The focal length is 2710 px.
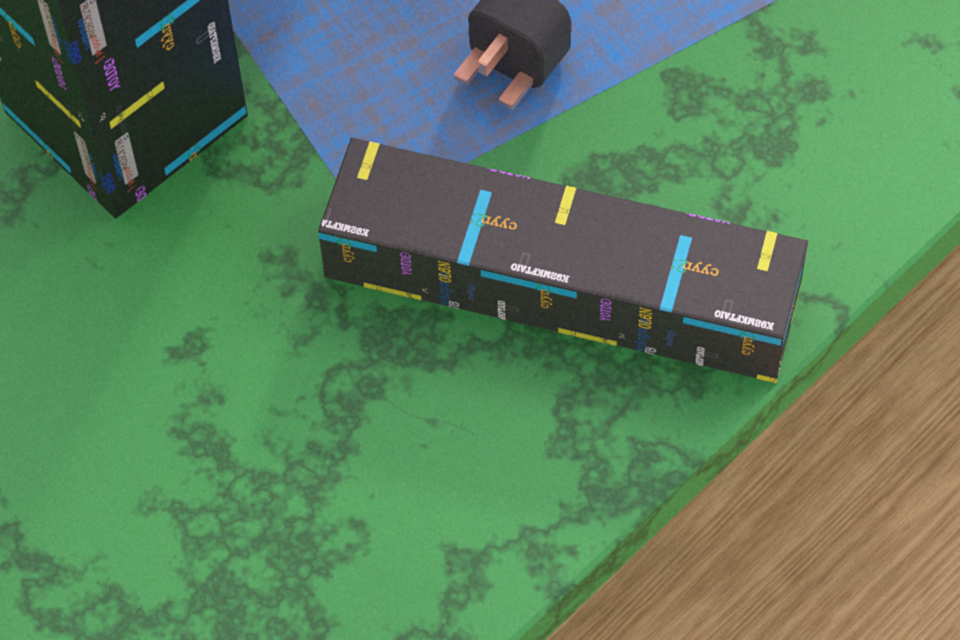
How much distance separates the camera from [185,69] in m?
1.048

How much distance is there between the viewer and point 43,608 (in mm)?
1006

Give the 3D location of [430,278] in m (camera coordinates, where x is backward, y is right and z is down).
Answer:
(-1.047, -0.019, -0.016)

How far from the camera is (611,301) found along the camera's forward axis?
102.4 cm

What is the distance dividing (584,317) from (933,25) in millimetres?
209

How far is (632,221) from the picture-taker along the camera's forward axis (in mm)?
1037

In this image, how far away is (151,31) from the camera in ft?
3.319

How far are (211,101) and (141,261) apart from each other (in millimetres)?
70

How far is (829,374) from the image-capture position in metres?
1.975

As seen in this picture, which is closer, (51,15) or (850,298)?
(51,15)

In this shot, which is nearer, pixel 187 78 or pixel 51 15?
pixel 51 15

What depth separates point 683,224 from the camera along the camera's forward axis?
40.78 inches

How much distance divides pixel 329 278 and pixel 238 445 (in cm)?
8.0

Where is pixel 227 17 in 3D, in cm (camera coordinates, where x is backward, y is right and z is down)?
(-104.5, -9.7, -11.7)

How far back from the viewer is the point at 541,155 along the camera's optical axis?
3.600ft

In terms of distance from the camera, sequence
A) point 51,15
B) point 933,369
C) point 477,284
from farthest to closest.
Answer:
1. point 933,369
2. point 477,284
3. point 51,15

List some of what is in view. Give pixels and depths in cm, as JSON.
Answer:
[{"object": "box", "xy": [562, 259], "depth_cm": 102.9}]

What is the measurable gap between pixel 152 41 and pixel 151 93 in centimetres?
3.0
